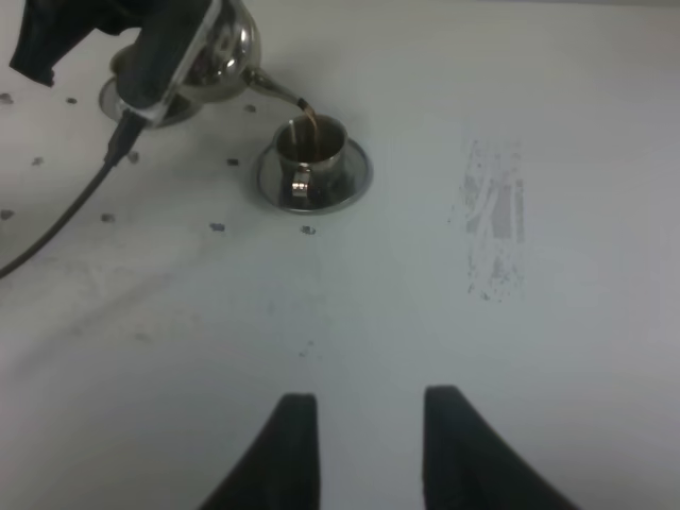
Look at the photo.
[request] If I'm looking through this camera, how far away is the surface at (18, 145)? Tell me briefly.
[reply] It's about 56.5 cm away.
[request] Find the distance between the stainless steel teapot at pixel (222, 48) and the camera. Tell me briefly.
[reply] Roughly 39.7 cm from the viewpoint.
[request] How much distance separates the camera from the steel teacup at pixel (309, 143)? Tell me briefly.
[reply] About 51.0 cm.
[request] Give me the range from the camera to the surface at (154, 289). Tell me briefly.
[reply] I'd estimate 45.6 cm.
